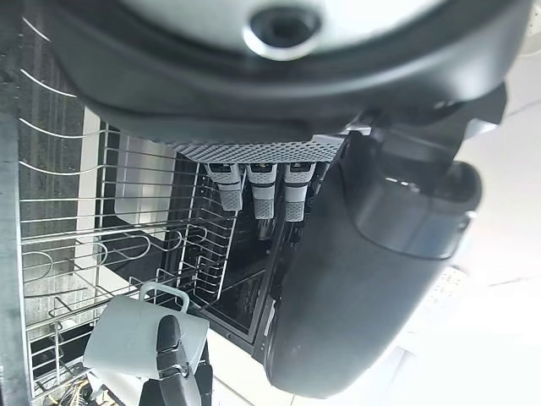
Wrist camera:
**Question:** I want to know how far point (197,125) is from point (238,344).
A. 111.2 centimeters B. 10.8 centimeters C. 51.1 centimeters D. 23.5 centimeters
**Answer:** C

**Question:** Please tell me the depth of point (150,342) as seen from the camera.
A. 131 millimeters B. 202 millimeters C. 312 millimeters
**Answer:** C

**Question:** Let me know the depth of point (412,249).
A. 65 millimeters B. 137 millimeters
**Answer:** A

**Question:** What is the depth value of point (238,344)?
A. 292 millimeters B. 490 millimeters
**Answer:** B

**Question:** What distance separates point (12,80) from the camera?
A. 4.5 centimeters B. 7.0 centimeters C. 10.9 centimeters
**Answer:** C

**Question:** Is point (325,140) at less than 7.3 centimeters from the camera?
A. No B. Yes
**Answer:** A

